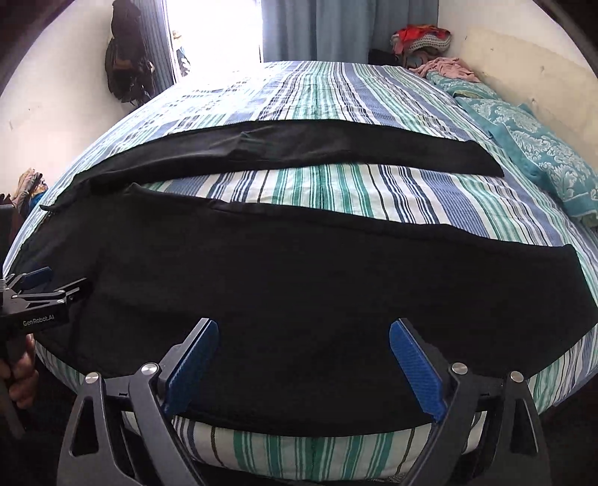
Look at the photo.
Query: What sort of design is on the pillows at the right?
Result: They have a pale leafy or floral design on a teal background.
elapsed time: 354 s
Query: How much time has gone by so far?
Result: 354 seconds have gone by.
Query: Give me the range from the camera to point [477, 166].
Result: Roughly 294 mm from the viewpoint.
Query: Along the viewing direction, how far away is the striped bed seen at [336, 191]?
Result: Depth: 227 mm.
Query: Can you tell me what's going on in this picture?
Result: A black garment is laid out on a bed with a striped cover, with gripper jaws in the foreground and curtains and pillows farther back.
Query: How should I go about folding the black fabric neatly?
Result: Smooth it flat, then align the edges.
